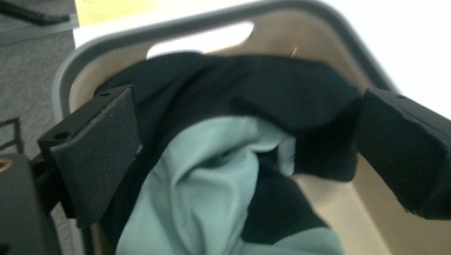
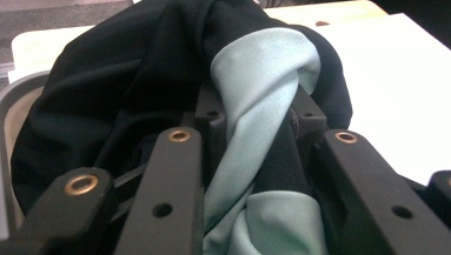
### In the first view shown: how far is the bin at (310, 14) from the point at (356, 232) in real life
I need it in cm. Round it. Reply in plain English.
Around 17cm, point to point.

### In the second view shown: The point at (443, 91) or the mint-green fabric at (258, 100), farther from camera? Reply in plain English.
Probably the point at (443, 91).

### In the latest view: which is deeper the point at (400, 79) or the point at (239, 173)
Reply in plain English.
The point at (400, 79).

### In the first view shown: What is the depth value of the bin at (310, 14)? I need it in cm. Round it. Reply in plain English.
Somewhere near 19cm.

